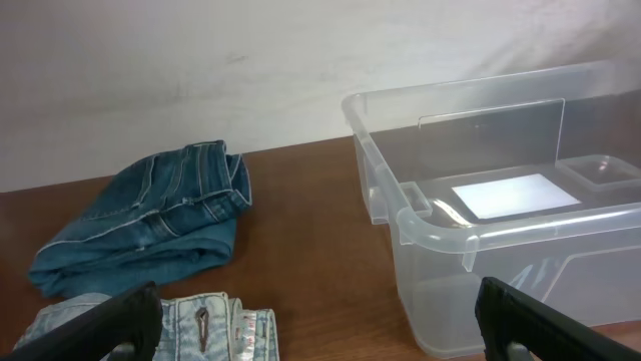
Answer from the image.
(1) To place the blue garment seen at [152, 234] at the container seen at [499, 156], which direction across the image would it travel, left or right?
Solution: Right
(2) Given the blue garment seen at [152, 234], is the container seen at [499, 156] down or up from it in the picture?
Solution: Up
(3) Does pushing the gripper 10 inches ahead make its fingertips overshoot the blue garment seen at [152, 234]? True or false?
Solution: True
